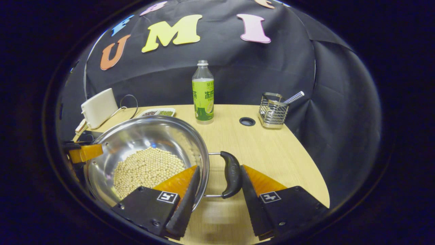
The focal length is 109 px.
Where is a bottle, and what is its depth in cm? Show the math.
Location: (203, 93)
Endpoints: (192, 91), (214, 91)
Size in pixels = 214 − 192 = 22 px
Actual size ≈ 6.1 cm
Depth = focal length × actual size / size in pixels = 109 × 6.1 / 22 = 30.2 cm
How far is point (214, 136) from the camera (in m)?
0.295
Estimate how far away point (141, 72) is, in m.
0.449
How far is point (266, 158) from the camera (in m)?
0.218
